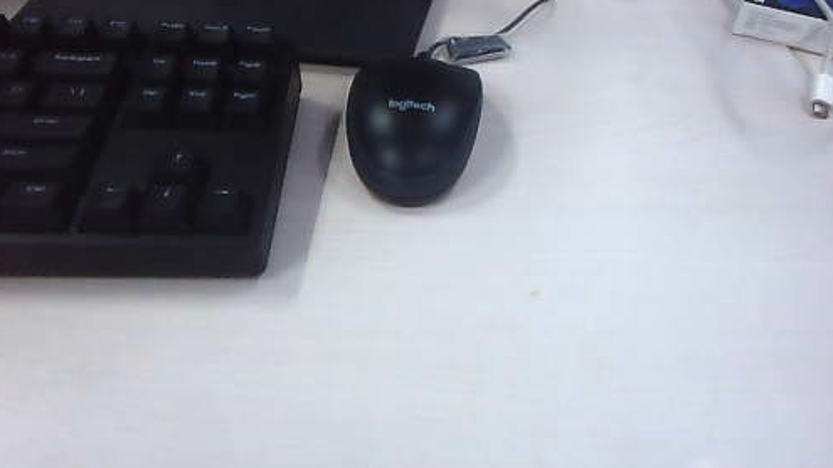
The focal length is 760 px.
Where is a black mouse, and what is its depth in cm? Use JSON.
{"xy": [411, 127], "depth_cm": 32.6}
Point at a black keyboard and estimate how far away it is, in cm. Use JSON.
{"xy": [71, 140], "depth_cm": 29.7}
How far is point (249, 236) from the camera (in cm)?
27.9
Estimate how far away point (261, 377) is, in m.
0.255
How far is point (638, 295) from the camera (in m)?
0.296
